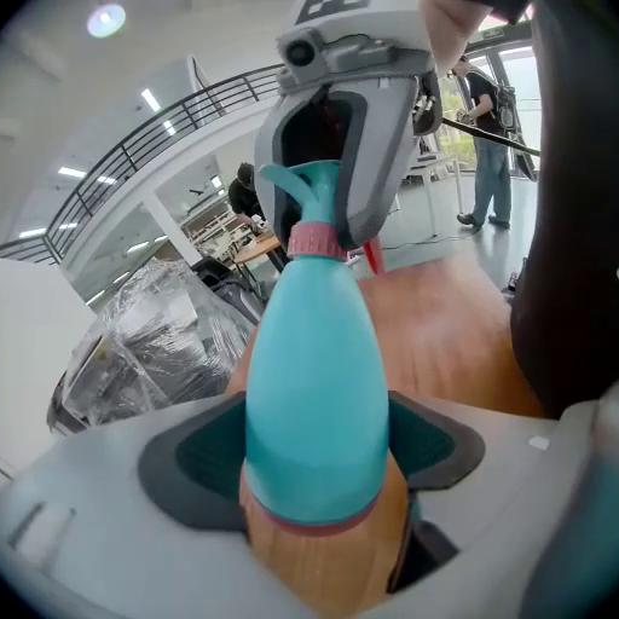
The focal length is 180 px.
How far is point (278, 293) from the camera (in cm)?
7.4
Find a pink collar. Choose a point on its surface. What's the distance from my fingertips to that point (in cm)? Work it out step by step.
Where the fingertips would meet: pixel (330, 387), depth ≈ 11.0 cm
Pink collar: pixel (317, 238), depth ≈ 7.3 cm
Forward = object depth - fingertip depth = 7.3 - 11.0 = -3.7 cm
Right of the fingertips ≈ -0.8 cm
Down from the fingertips ≈ -8.0 cm
Total distance = √(forward² + right² + down²) = √((-3.7)² + (-0.8)² + (-8.0)²) = 8.9 cm
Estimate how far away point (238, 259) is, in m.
1.438
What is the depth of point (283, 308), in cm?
6.9
